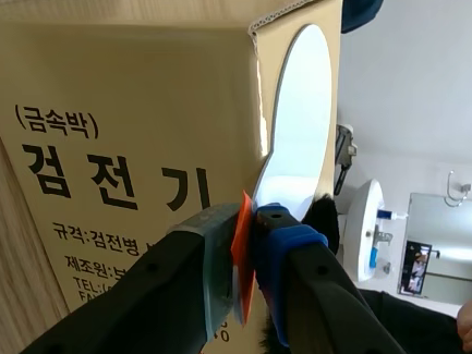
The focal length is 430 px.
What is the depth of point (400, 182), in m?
2.556
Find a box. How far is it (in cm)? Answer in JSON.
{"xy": [129, 92], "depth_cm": 12.2}
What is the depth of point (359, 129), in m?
2.330
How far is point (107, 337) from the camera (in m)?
0.067
